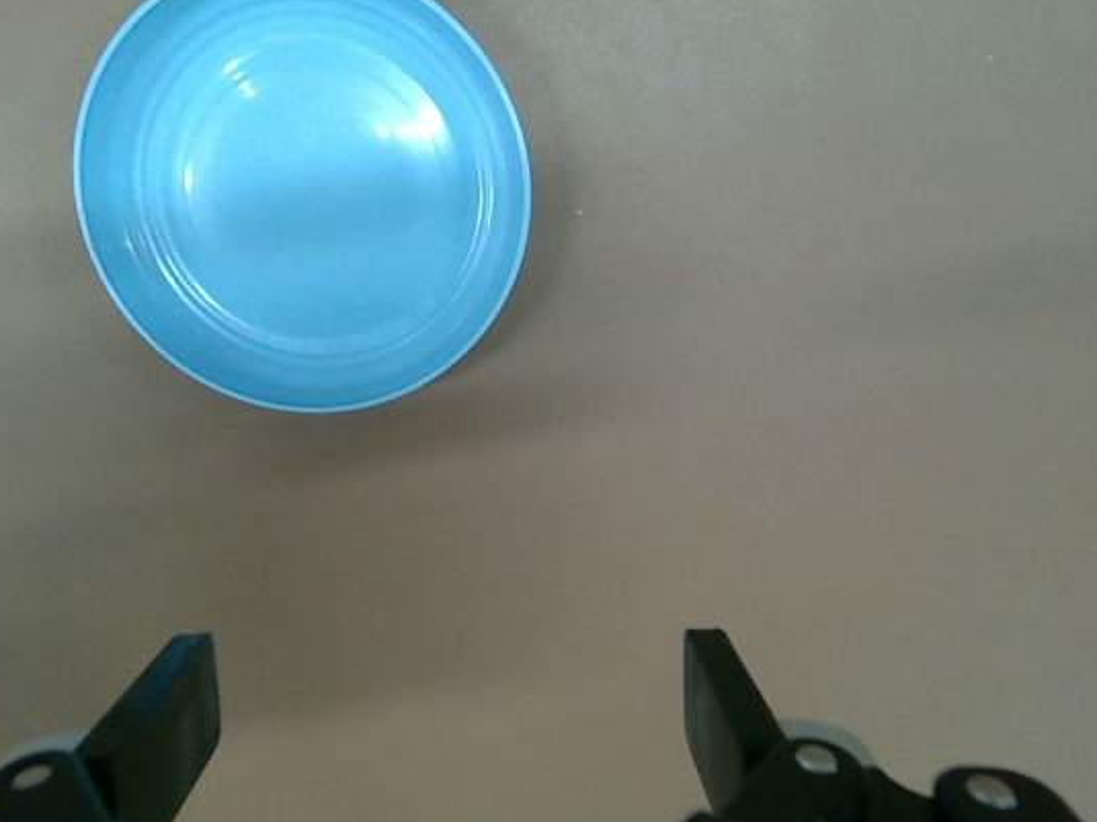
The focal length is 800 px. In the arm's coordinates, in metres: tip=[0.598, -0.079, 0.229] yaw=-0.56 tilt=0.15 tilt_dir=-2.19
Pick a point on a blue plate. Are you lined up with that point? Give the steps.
Blue plate: at (302, 171)
Going straight down, the gripper lands at: (481, 349)
Gap right in the picture ≈ -0.080 m
Gap up in the picture ≈ 0.087 m
Picture right, in the arm's axes = (cos(yaw), sin(yaw)) = (cos(-0.56), sin(-0.56)) = (0.847, -0.531)
Picture up, in the arm's axes = (-sin(yaw), cos(yaw)) = (0.531, 0.847)
Move = gap right × picture right + gap up × picture up = -0.080 × (0.847, -0.531) + 0.087 × (0.531, 0.847) = (-0.022, 0.116) m
Goal = tip + move = (0.598, -0.079) + (-0.022, 0.116) = (0.576, 0.037) m
Distance to move = √((-0.022)² + 0.116²) = 0.118 m
Lined up (within 0.02 m)? 0.118 ≥ 0.02, so no
